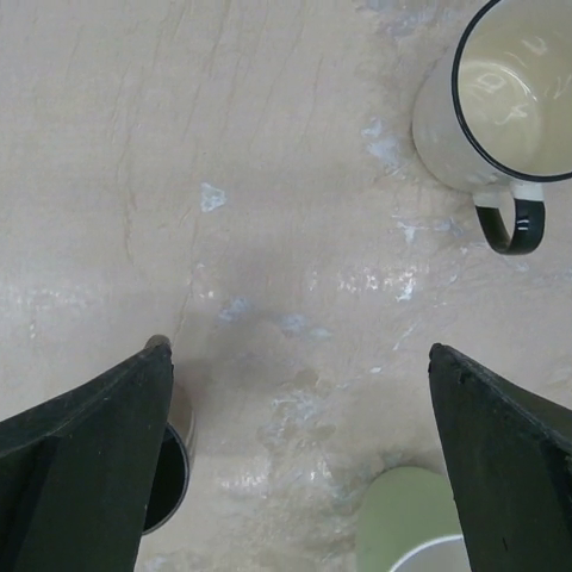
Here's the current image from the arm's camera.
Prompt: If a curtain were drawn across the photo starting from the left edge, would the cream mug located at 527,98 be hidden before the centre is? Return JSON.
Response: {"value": "no"}

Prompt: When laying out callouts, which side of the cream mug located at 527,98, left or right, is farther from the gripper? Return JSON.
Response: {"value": "right"}

